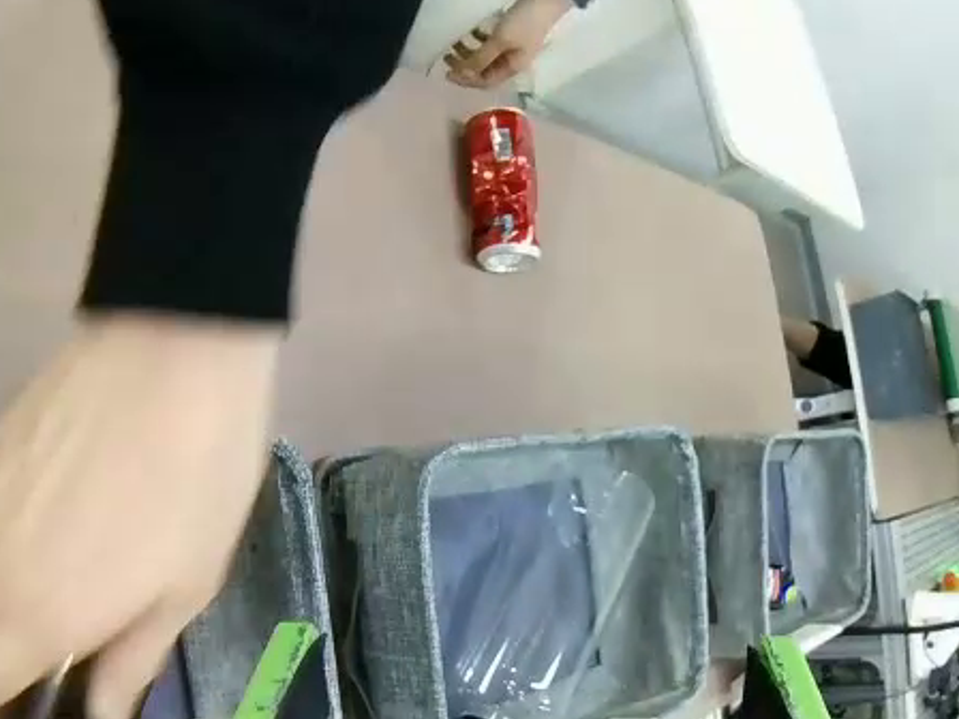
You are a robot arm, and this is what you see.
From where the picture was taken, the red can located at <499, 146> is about 58.5 centimeters away.
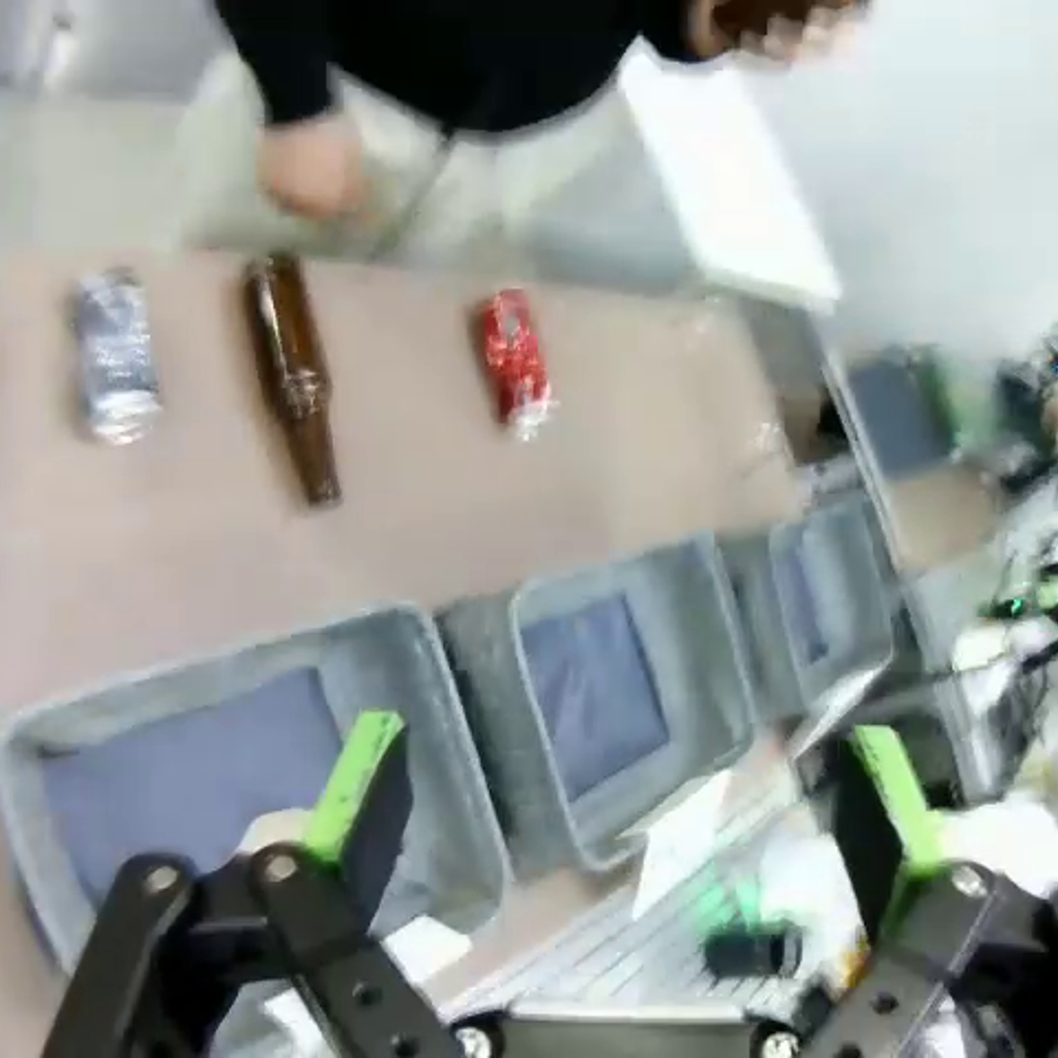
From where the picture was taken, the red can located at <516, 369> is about 74.0 centimeters away.
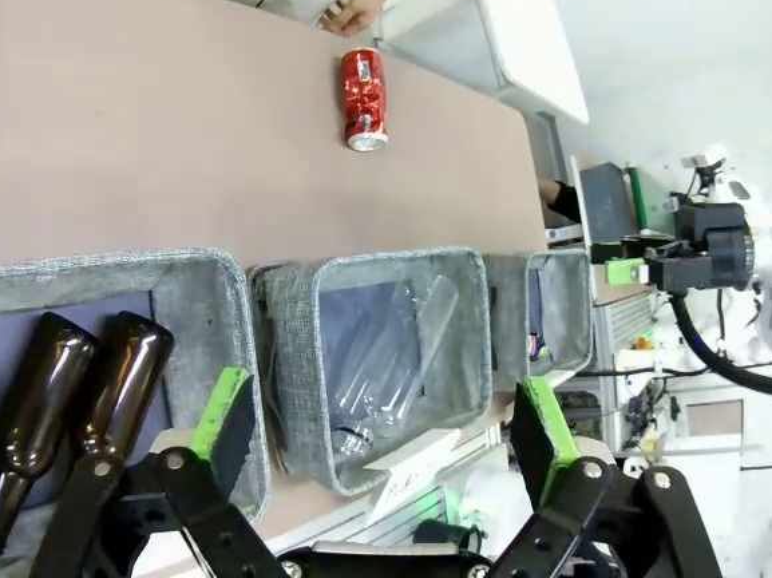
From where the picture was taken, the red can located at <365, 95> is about 58.5 centimeters away.
